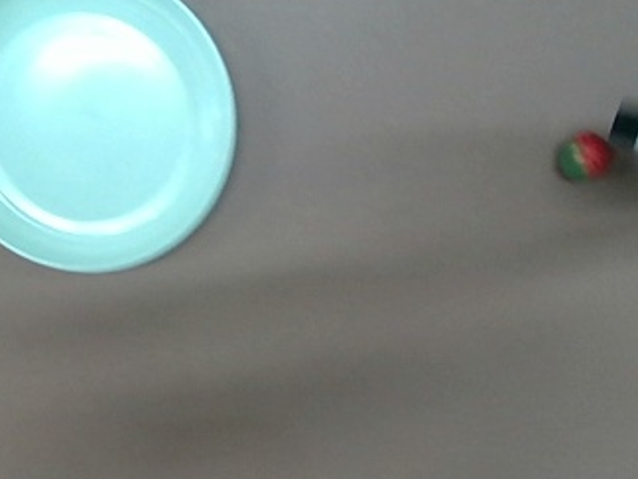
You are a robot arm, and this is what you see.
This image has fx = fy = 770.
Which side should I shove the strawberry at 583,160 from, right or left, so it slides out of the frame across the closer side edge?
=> Left.
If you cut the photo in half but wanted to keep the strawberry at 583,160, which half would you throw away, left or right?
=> Left.
